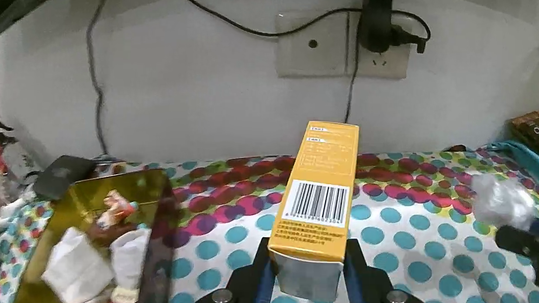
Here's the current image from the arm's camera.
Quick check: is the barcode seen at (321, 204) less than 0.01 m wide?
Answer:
No.
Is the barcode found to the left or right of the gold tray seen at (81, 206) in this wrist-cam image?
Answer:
Right.
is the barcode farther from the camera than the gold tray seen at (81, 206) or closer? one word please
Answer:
Closer.
